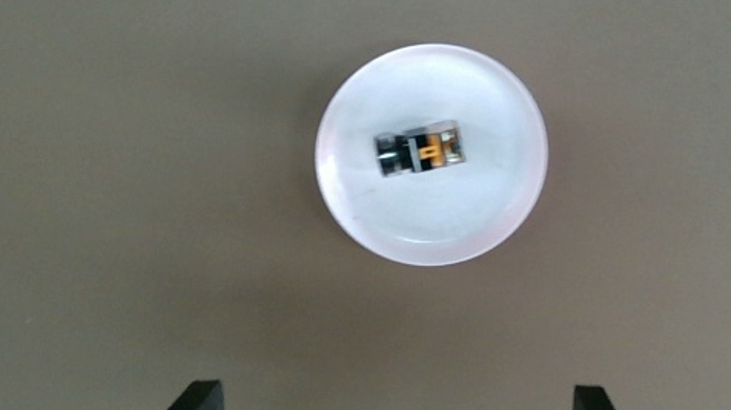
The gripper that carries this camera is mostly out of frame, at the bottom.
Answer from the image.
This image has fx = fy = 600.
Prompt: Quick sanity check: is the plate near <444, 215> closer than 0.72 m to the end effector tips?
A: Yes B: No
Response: A

